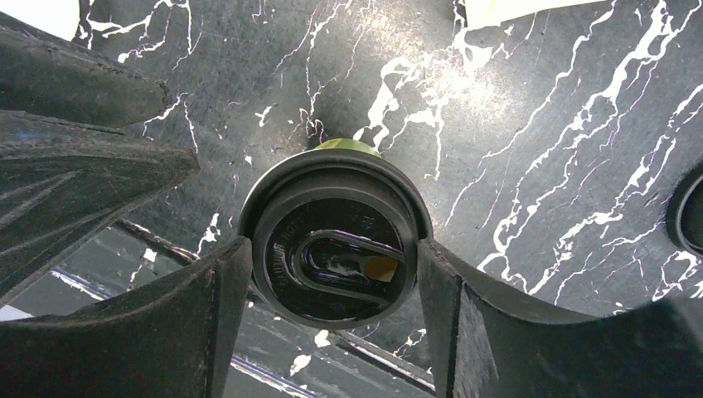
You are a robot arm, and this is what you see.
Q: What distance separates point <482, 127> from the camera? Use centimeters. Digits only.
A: 25.7
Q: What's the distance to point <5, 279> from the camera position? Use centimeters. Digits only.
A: 9.7
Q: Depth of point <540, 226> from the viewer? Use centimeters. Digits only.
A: 28.3
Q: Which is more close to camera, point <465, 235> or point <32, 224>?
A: point <32, 224>
